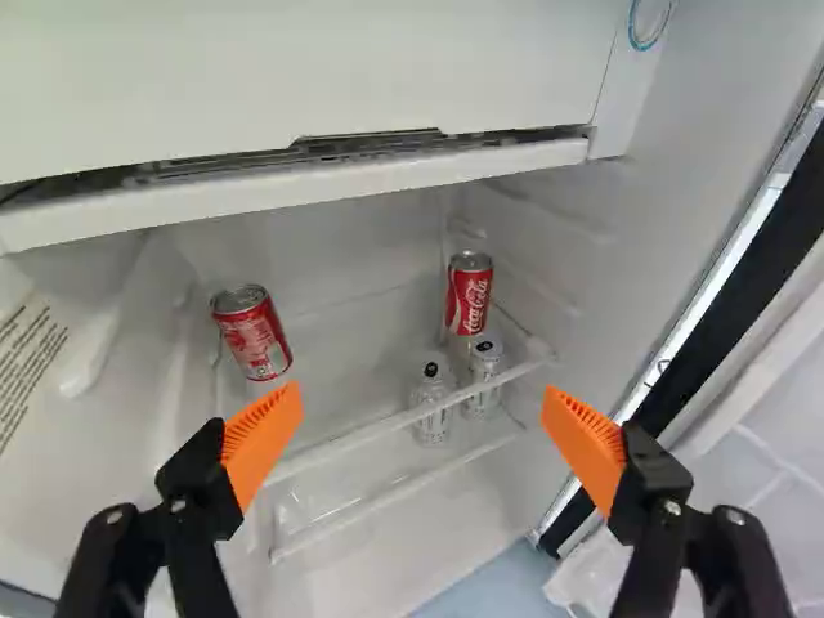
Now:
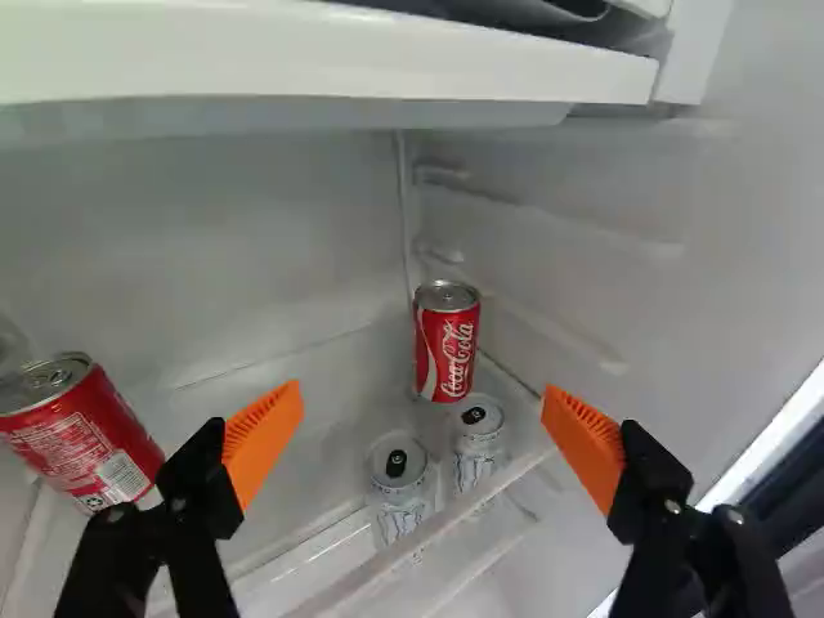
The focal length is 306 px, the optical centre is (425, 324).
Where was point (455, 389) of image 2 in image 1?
[472, 325]
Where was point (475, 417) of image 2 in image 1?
[485, 347]
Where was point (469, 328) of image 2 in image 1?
[484, 284]
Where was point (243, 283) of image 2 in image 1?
[329, 247]
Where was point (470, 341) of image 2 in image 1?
[485, 292]
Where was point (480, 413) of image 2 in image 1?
[489, 345]
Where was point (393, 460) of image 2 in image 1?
[429, 368]
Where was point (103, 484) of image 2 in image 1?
[268, 360]
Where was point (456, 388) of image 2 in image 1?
[473, 325]
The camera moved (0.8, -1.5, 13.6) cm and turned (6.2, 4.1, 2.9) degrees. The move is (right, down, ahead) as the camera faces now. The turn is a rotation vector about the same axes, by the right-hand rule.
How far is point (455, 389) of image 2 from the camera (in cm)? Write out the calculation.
Match in image 1: (472, 325)
Lens distortion: small
Without the rotation = (472, 325) rotated by (-6.2, -4.1, -2.9) degrees = (451, 356)
Disparity in y = 356 − 389 = -33 px
Pixels from centre = 356 − 324 = 32 px
Depth = (focal length × move down − pixels from centre × move ahead) ÷ disparity = (306 × (-1.5) − 32 × 13.6) ÷ (-33) = (-459 − 435.2) ÷ (-33) = -894.2 ÷ (-33) = 27.1 cm
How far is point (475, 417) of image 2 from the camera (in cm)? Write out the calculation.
Match in image 1: (485, 347)
Lens distortion: small
Without the rotation = (485, 347) rotated by (-6.2, -4.1, -2.9) degrees = (465, 378)
Disparity in y = 378 − 417 = -39 px
Pixels from centre = 378 − 324 = 54 px
Depth = (focal length × move down − pixels from centre × move ahead) ÷ disparity = (306 × (-1.5) − 54 × 13.6) ÷ (-39) = (-459 − 734.4) ÷ (-39) = -1193.4 ÷ (-39) = 30.6 cm
